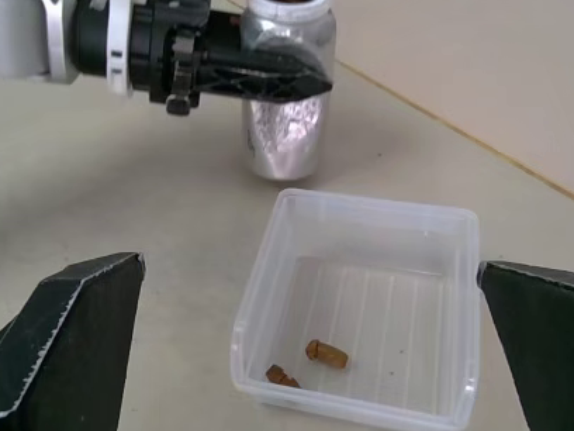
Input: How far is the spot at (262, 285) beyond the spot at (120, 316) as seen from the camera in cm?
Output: 18.7
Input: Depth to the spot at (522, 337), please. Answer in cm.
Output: 9.0
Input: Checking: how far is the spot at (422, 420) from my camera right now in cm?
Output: 23.9
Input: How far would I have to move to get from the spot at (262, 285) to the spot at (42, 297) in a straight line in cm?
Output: 20.7
